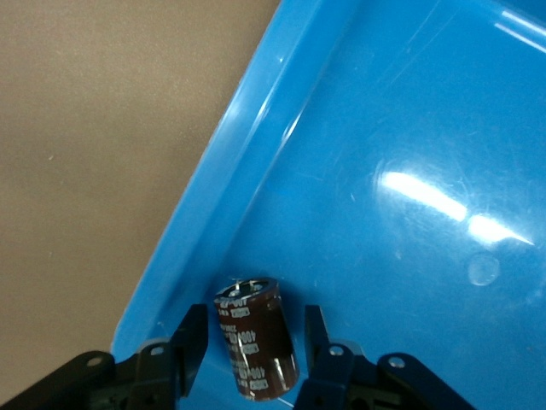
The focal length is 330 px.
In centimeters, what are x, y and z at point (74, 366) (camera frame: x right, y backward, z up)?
(-6.5, -10.5, -5.1)

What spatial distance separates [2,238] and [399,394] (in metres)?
0.199

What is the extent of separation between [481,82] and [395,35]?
0.147 feet

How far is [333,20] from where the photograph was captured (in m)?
0.137

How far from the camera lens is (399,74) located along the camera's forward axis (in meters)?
0.151

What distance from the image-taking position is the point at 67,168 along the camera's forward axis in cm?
16.7

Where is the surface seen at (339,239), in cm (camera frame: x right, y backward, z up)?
(3.1, -15.9, -1.5)

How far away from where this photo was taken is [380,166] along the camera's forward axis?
155mm

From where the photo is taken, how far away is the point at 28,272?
0.173 meters

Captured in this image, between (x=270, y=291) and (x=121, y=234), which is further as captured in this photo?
(x=121, y=234)

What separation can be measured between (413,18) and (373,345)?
0.155 metres

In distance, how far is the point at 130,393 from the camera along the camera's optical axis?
3.44 inches

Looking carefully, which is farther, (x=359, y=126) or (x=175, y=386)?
(x=359, y=126)

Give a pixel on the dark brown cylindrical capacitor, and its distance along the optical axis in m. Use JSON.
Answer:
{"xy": [256, 337], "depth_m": 0.135}

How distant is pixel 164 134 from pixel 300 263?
0.302 ft

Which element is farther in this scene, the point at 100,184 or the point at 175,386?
the point at 100,184

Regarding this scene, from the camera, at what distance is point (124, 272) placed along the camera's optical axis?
0.558 ft

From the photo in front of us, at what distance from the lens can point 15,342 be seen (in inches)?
6.97
